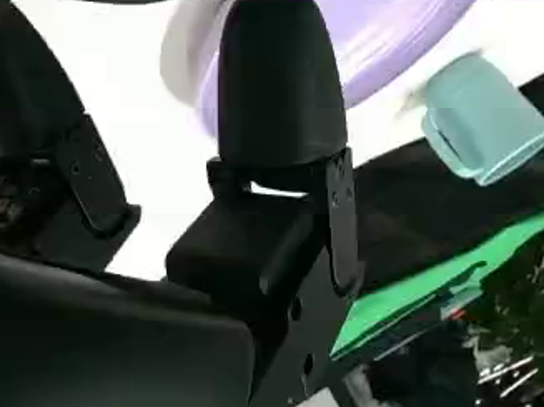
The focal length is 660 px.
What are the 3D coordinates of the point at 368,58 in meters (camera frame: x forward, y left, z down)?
(0.411, -0.061, -0.092)

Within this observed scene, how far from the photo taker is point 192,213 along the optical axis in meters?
0.50

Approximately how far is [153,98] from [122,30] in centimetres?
6.2

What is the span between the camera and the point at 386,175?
39.42 inches

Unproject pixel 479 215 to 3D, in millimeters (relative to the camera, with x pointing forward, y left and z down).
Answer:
(1043, -331, 18)

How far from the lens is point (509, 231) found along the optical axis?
1087 millimetres

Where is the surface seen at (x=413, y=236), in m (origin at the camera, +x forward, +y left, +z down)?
(0.982, -0.211, 0.049)

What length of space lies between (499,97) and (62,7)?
392 mm

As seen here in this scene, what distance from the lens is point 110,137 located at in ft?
1.10

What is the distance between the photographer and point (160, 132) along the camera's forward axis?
362mm

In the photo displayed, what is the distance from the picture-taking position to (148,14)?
269mm

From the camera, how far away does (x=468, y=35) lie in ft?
1.66

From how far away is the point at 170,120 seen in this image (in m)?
0.36

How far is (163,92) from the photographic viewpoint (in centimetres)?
32.8

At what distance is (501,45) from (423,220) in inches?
18.01
